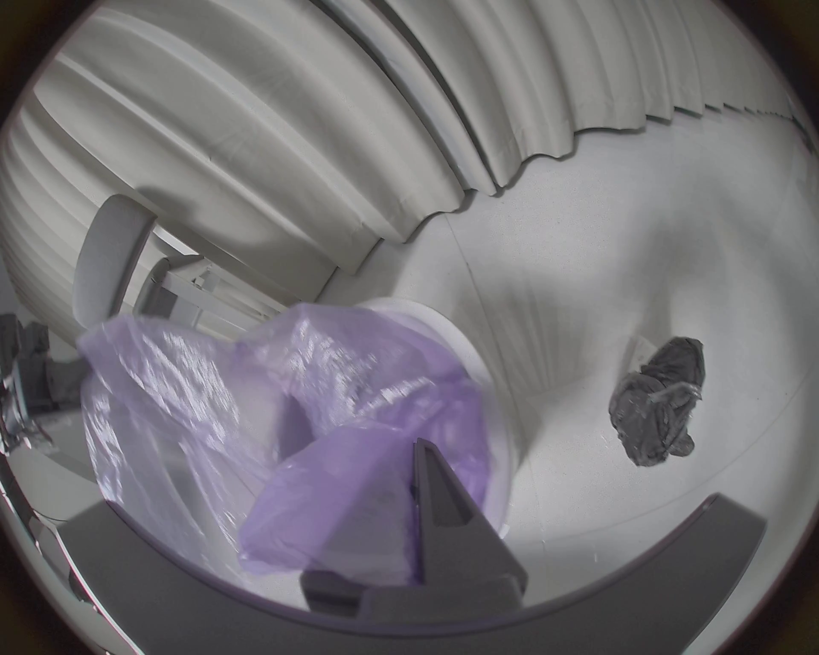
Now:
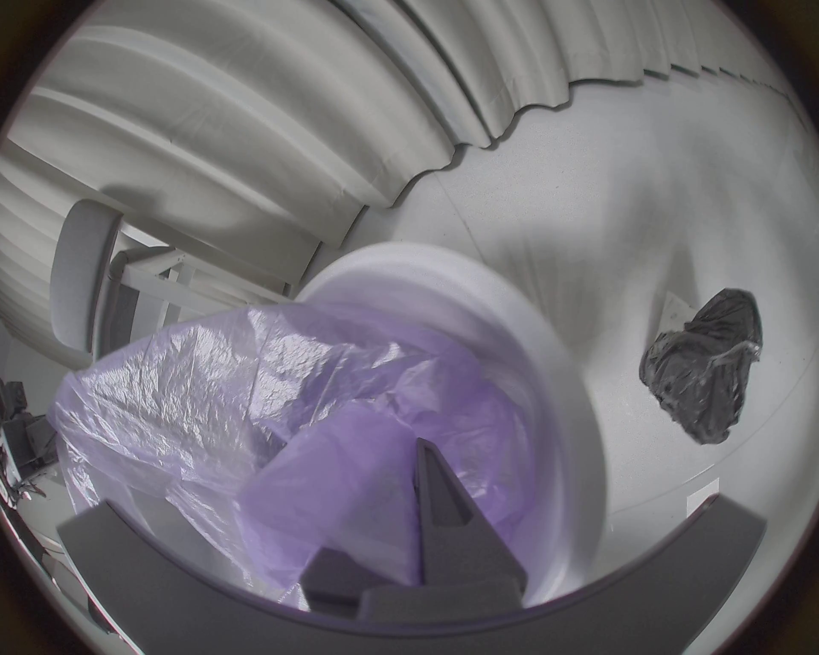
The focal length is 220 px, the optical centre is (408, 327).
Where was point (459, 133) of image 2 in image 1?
[469, 180]
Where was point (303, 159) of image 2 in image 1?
[329, 191]
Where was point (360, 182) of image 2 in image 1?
[378, 218]
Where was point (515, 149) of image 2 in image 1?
[519, 197]
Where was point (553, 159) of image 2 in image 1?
[552, 209]
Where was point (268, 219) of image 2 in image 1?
[291, 241]
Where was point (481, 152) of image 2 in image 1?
[488, 199]
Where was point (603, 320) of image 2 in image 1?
[581, 359]
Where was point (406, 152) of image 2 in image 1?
[421, 194]
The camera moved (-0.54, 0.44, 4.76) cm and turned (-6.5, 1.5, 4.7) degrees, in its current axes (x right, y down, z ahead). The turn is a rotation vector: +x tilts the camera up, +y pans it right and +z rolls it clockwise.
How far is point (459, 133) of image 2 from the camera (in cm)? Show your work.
In image 1: (469, 180)
Lens distortion: too large to triangulate
Depth by eye ≈ 39.5 cm
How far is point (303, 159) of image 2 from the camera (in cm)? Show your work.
In image 1: (329, 191)
Lens distortion: too large to triangulate
Depth by eye ≈ 44.2 cm
